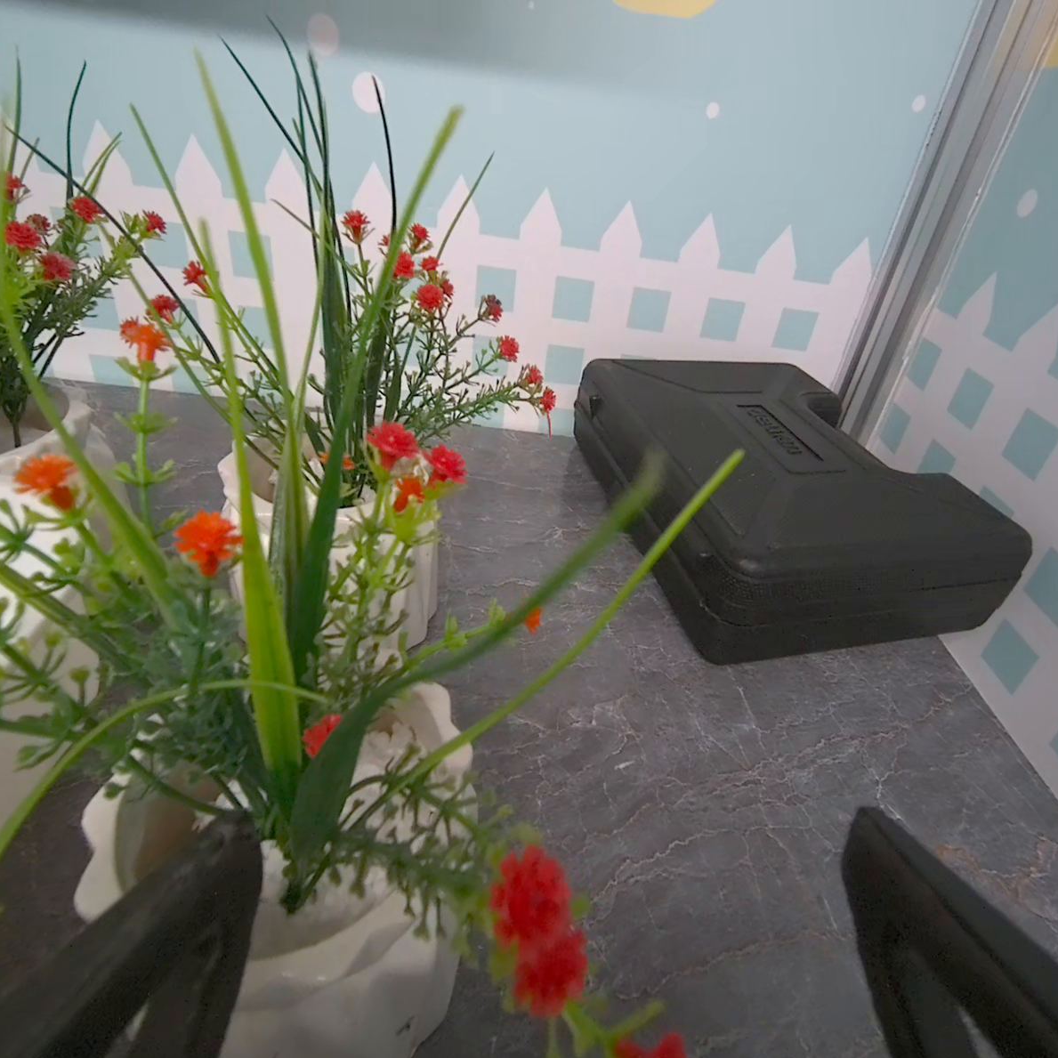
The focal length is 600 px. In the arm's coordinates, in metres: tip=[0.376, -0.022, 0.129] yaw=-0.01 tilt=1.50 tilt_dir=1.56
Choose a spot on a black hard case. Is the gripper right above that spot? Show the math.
Black hard case: at (831, 553)
Where the gripper would land: below the image
Offset right in the image: about 0.132 m
Offset up in the image: about 0.176 m
Image right, in the arm's axes = (cos(yaw), sin(yaw)) = (cos(-0.01), sin(-0.01)) = (1.000, -0.010)
Image up, in the arm's axes = (-sin(yaw), cos(yaw)) = (0.010, 1.000)
Move = offset right * image right + offset up * image up = 0.132 * (1.000, -0.010) + 0.176 * (0.010, 1.000) = (0.134, 0.175) m
Target = tip + move = (0.376, -0.022) + (0.134, 0.175) = (0.510, 0.153) m
Distance to move = sqrt(0.134^2 + 0.175^2) = 0.220 m
Lined up (within 0.02 m)? 0.220 >= 0.02, so no
